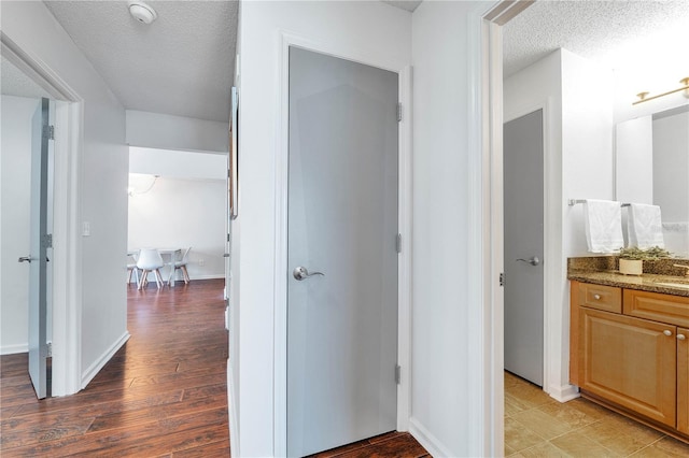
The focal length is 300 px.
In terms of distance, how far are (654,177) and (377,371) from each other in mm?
2458

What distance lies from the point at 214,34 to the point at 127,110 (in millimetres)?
1948

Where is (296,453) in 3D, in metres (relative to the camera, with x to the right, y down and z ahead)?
(-0.24, 1.12, 1.49)

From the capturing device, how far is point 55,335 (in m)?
2.15

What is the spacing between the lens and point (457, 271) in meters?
1.44

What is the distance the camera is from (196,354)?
2824mm

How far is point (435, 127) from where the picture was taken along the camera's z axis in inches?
62.4

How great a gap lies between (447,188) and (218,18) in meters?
1.72

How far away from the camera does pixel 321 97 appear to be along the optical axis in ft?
5.13

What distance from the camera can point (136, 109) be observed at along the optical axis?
10.6ft

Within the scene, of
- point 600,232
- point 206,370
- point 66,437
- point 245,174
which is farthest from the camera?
point 206,370

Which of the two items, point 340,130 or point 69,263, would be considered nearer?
point 340,130

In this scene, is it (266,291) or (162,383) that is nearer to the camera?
(266,291)

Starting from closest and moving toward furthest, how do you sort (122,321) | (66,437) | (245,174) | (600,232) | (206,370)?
1. (245,174)
2. (66,437)
3. (600,232)
4. (206,370)
5. (122,321)

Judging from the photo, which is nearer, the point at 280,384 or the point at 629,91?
the point at 280,384

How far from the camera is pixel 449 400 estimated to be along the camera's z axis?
1460mm

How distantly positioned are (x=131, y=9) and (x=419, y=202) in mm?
1977

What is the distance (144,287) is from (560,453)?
687 cm

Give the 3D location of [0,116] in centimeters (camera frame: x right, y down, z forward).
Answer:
(-324, -106, 281)

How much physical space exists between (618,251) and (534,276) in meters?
0.60

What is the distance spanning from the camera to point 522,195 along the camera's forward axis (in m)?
2.37

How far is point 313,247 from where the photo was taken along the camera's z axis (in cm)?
155

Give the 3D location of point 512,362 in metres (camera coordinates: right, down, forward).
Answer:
(1.37, 1.09, 2.44)
